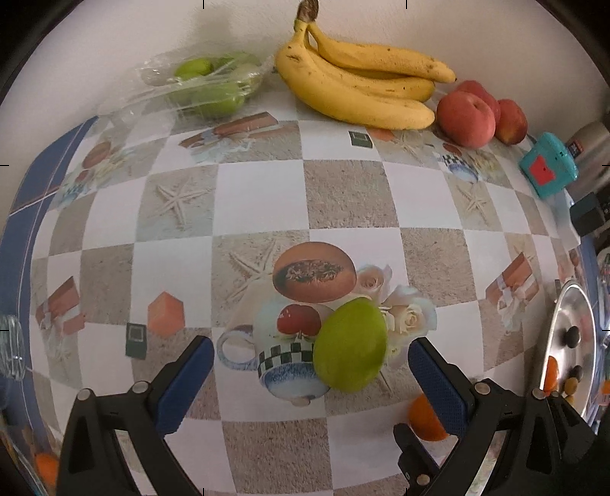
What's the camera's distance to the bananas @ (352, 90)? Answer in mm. Roughly 169 millimeters.
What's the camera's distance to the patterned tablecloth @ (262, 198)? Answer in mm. Around 161 millimeters.
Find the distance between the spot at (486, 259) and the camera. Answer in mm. The spot at (486, 259) sits about 166 millimeters away.
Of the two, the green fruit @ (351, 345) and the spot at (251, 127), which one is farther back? The more distant is the spot at (251, 127).
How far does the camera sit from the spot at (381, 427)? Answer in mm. Looks like 125 millimeters.
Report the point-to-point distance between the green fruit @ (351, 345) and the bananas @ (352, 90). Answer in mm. About 211 millimeters apart.
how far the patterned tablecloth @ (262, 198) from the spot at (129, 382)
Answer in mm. Roughly 169 millimeters in a straight line.
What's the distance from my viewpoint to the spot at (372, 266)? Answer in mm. Roughly 155 millimeters from the viewpoint.
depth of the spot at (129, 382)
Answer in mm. Estimated at 116 millimeters.
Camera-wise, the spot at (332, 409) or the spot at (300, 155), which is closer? The spot at (332, 409) is closer.
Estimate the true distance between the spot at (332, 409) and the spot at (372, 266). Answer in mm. roughly 98 millimeters
